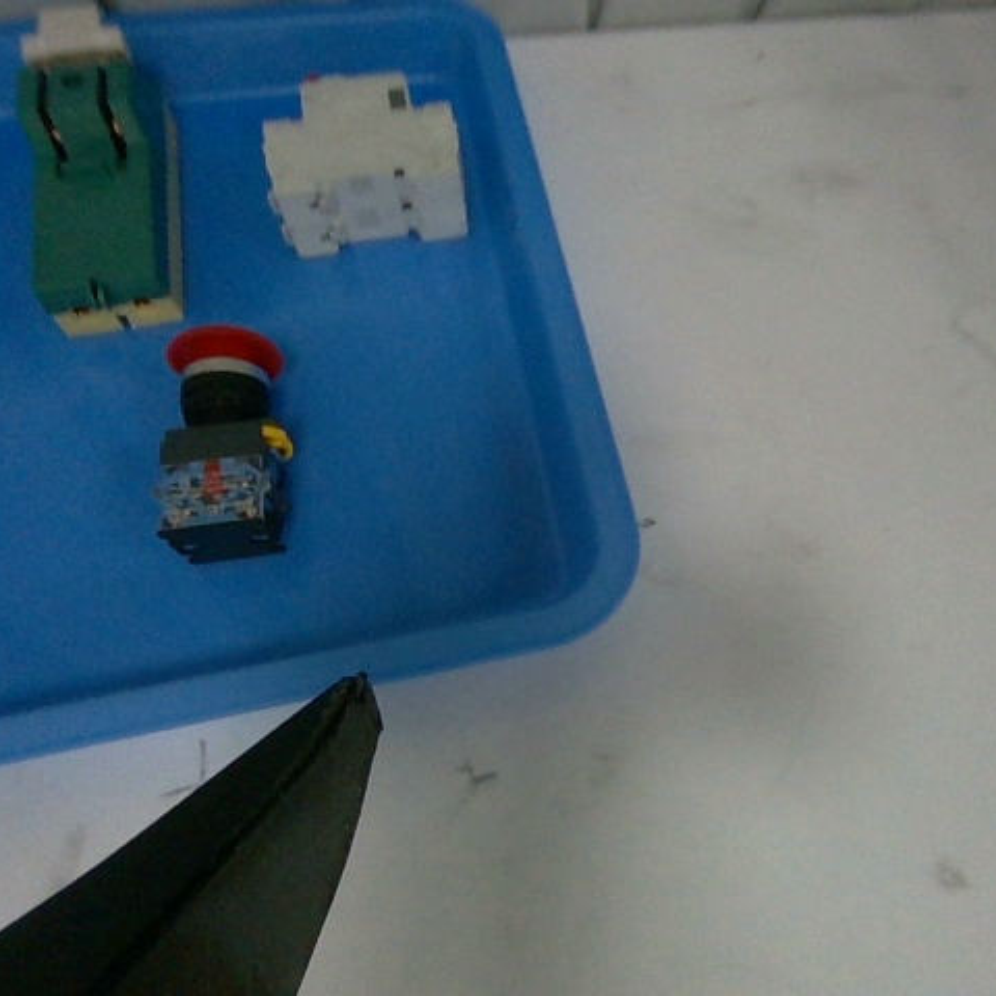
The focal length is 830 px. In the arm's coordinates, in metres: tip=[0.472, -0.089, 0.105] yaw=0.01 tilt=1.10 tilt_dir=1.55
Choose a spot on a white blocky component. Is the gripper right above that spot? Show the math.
White blocky component: at (366, 167)
Spot straight below the gripper: (605, 896)
Offset right in the picture ≈ -0.103 m
Offset up in the picture ≈ 0.250 m
Picture right, in the arm's axes = (cos(yaw), sin(yaw)) = (cos(0.01), sin(0.01)) = (1.000, 0.010)
Picture up, in the arm's axes = (-sin(yaw), cos(yaw)) = (-0.010, 1.000)
Move = offset right × picture right + offset up × picture up = -0.103 × (1.000, 0.010) + 0.250 × (-0.010, 1.000) = (-0.105, 0.249) m
Goal = tip + move = (0.472, -0.089) + (-0.105, 0.249) = (0.367, 0.160) m
Length of the move = √((-0.105)² + 0.249²) = 0.270 m
Lined up (within 0.02 m)? 0.270 ≥ 0.02, so no
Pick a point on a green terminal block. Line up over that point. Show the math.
Green terminal block: at (104, 198)
Spot straight below the gripper: (605, 896)
Offset right in the picture ≈ -0.200 m
Offset up in the picture ≈ 0.232 m
Picture right, in the arm's axes = (cos(yaw), sin(yaw)) = (cos(0.01), sin(0.01)) = (1.000, 0.010)
Picture up, in the arm's axes = (-sin(yaw), cos(yaw)) = (-0.010, 1.000)
Move = offset right × picture right + offset up × picture up = -0.200 × (1.000, 0.010) + 0.232 × (-0.010, 1.000) = (-0.202, 0.230) m
Goal = tip + move = (0.472, -0.089) + (-0.202, 0.230) = (0.270, 0.141) m
Length of the move = √((-0.202)² + 0.230²) = 0.306 m
Lined up to begin with (within 0.02 m)? 0.306 ≥ 0.02, so no
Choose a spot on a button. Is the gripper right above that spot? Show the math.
Button: at (220, 447)
Spot straight below the gripper: (605, 896)
Offset right in the picture ≈ -0.131 m
Offset up in the picture ≈ 0.125 m
Picture right, in the arm's axes = (cos(yaw), sin(yaw)) = (cos(0.01), sin(0.01)) = (1.000, 0.010)
Picture up, in the arm's axes = (-sin(yaw), cos(yaw)) = (-0.010, 1.000)
Move = offset right × picture right + offset up × picture up = -0.131 × (1.000, 0.010) + 0.125 × (-0.010, 1.000) = (-0.132, 0.124) m
Goal = tip + move = (0.472, -0.089) + (-0.132, 0.124) = (0.340, 0.035) m
Length of the move = √((-0.132)² + 0.124²) = 0.181 m
Lined up (within 0.02 m)? 0.181 ≥ 0.02, so no
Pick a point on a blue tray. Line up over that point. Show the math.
Blue tray: at (584, 478)
Spot straight below the gripper: (605, 896)
Offset right in the picture ≈ -0.012 m
Offset up in the picture ≈ 0.123 m
Picture right, in the arm's axes = (cos(yaw), sin(yaw)) = (cos(0.01), sin(0.01)) = (1.000, 0.010)
Picture up, in the arm's axes = (-sin(yaw), cos(yaw)) = (-0.010, 1.000)
Move = offset right × picture right + offset up × picture up = -0.012 × (1.000, 0.010) + 0.123 × (-0.010, 1.000) = (-0.013, 0.123) m
Goal = tip + move = (0.472, -0.089) + (-0.013, 0.123) = (0.459, 0.034) m
Length of the move = √((-0.013)² + 0.123²) = 0.124 m
Lined up to begin with (within 0.02 m)? 0.124 ≥ 0.02, so no
